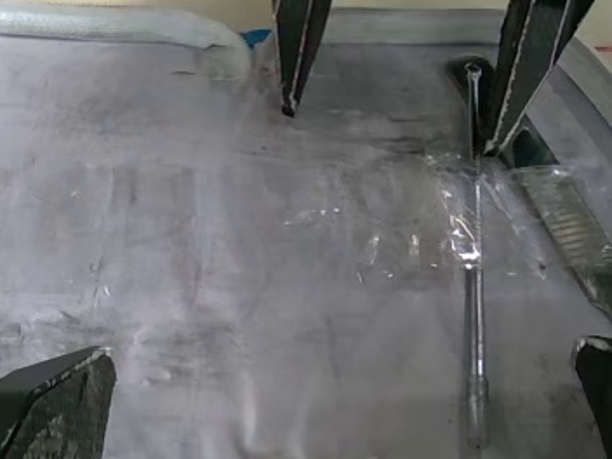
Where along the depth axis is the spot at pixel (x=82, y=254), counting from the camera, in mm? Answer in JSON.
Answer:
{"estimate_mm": 122}
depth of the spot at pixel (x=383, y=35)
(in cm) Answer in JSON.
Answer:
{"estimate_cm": 18.5}
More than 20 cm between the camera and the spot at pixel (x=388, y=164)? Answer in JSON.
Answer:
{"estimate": false}
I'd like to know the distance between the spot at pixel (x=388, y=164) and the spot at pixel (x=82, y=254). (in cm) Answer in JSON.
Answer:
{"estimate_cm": 6.5}
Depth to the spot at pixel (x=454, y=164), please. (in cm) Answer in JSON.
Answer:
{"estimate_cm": 14.7}
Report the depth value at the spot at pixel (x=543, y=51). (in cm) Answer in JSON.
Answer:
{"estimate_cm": 13.5}
